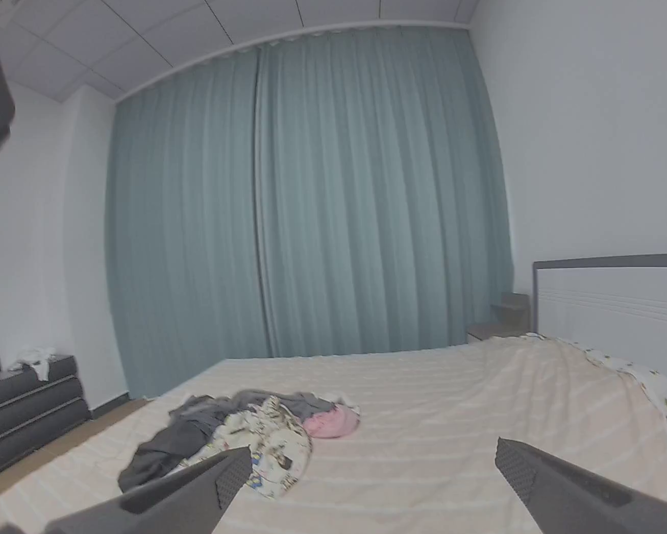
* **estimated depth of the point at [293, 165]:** 1829 mm
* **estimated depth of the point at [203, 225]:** 1907 mm
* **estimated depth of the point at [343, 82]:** 1827 mm
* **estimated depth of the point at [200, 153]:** 1942 mm
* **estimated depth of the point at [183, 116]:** 2001 mm
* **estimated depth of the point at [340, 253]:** 1743 mm
